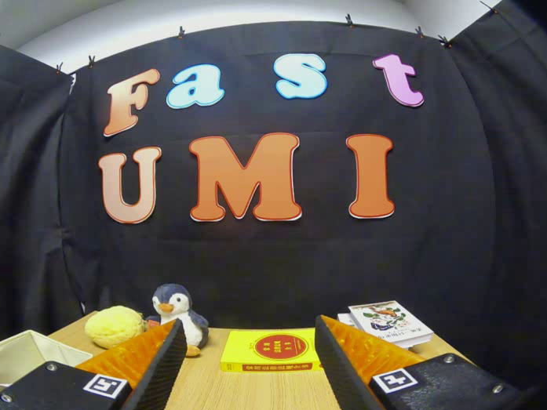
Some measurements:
Prompt: Which is closer to the camera if you compare the yellow book seen at (x=270, y=352) and the spot at (x=421, y=80)?
[A] the spot at (x=421, y=80) [B] the yellow book seen at (x=270, y=352)
Response: B

Prompt: Length of the straight line joining the yellow book seen at (x=270, y=352) and the spot at (x=104, y=306)?
[A] 623.2 centimetres [B] 317.8 centimetres [C] 82.6 centimetres [D] 162.0 centimetres
Response: C

Prompt: What's the range from the camera to the yellow plush seen at (x=114, y=326)?
[A] 49.9 centimetres [B] 10.0 centimetres [C] 17.1 centimetres [D] 29.2 centimetres
Response: A

Prompt: Tell me whether the spot at (x=285, y=103) is closer to the camera than the toy penguin seen at (x=177, y=313).
[A] No [B] Yes
Response: A

Prompt: Depth of the spot at (x=104, y=306) from the viewer?
[A] 41.8 centimetres [B] 88.2 centimetres
Response: B

